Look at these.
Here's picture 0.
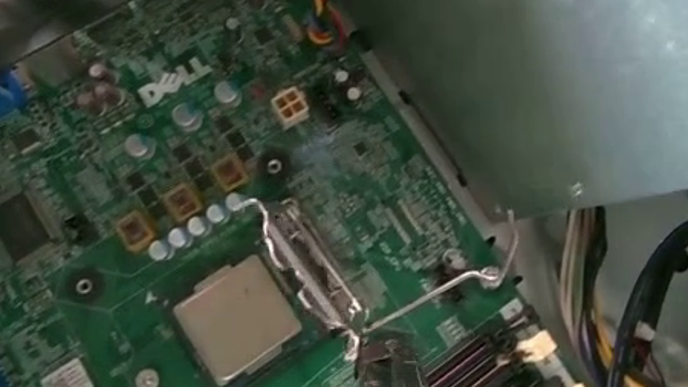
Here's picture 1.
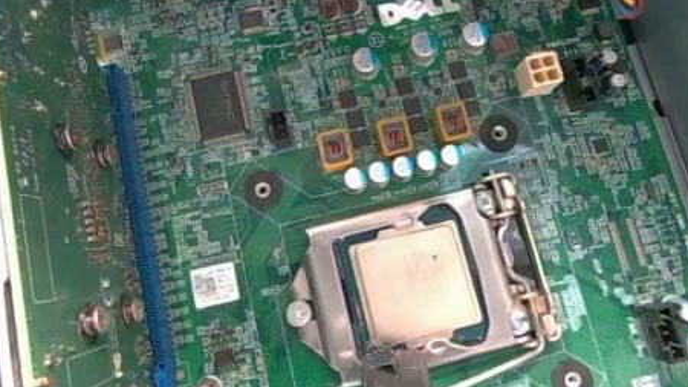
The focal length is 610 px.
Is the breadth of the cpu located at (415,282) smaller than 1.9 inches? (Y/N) Y
